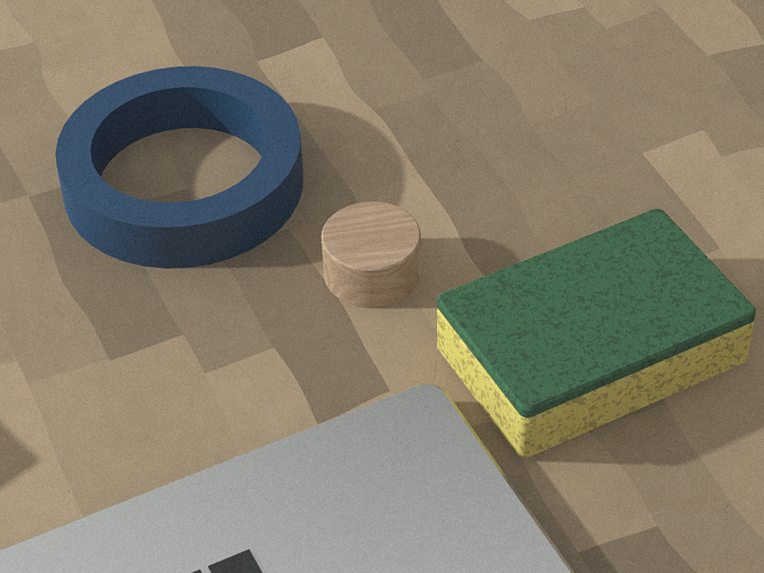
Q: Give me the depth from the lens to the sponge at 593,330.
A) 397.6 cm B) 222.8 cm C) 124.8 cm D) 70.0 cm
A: D)
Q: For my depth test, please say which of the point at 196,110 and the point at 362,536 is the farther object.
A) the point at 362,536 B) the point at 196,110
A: B)
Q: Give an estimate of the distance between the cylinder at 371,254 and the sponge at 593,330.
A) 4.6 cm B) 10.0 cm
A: B)
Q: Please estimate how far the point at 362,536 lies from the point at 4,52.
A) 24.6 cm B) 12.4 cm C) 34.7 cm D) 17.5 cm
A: C)
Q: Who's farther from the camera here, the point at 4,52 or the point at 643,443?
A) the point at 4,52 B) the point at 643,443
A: A)
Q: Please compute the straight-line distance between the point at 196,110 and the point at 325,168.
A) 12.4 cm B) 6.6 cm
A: B)
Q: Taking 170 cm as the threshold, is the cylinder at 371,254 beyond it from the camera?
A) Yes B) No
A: B)
